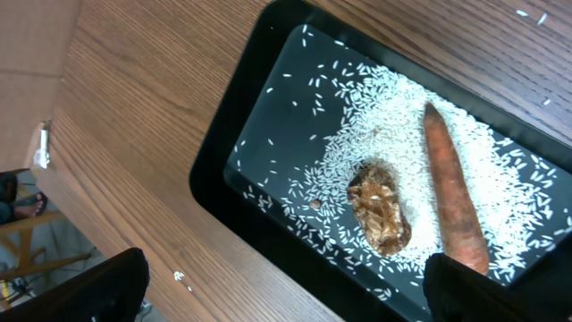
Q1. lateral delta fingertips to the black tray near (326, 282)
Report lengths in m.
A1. 0.036 m right, more or less.

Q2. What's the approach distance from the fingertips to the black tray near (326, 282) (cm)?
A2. 11.2 cm more.

